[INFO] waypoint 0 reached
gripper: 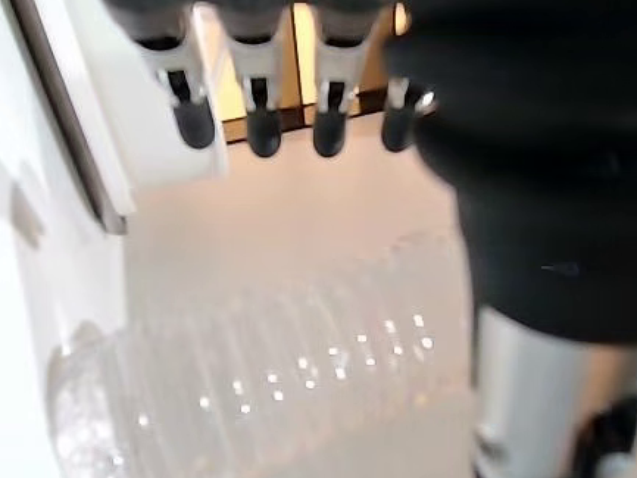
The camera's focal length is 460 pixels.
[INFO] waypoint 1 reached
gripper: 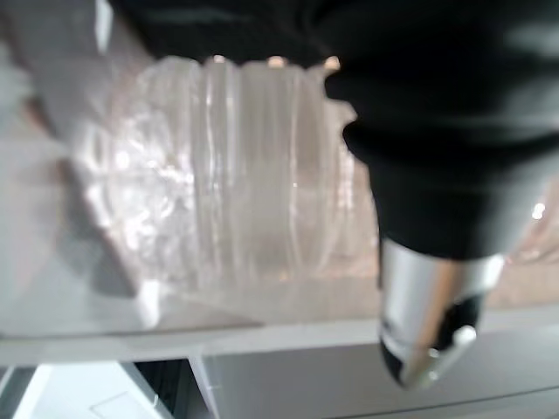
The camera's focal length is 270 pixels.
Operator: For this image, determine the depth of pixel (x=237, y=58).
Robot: Approx. 9.6 cm
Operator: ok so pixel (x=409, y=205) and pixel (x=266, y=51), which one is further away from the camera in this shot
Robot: Pixel (x=266, y=51)
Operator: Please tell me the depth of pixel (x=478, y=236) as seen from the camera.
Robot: Approx. 6.1 cm
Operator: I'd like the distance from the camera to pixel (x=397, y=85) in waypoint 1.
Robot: Approx. 5.1 cm
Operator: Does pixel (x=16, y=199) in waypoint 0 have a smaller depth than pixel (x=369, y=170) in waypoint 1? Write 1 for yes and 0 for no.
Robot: 0
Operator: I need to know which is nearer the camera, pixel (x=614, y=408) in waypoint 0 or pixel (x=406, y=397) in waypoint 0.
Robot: Pixel (x=614, y=408) in waypoint 0
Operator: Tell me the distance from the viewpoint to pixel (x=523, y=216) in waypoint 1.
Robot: Approx. 5.8 cm
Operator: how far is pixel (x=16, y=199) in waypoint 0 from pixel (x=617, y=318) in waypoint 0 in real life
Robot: Approx. 17.8 cm
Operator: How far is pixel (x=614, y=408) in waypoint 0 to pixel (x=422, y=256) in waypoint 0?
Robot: Approx. 10.0 cm
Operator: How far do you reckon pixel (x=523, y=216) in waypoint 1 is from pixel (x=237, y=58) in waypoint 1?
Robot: Approx. 9.6 cm
